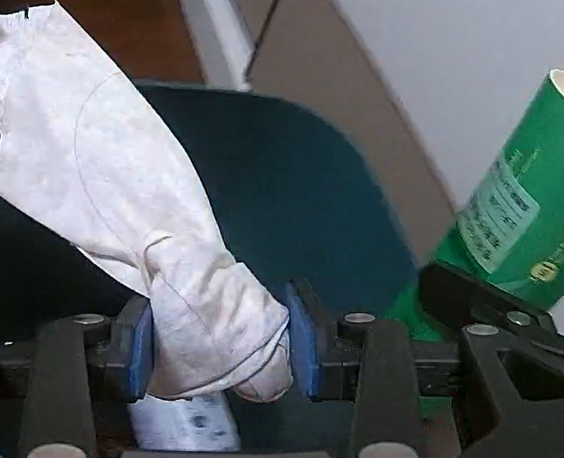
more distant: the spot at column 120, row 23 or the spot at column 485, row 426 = spot at column 120, row 23
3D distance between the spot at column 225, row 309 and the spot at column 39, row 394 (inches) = 2.4
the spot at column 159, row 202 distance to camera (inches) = 5.4
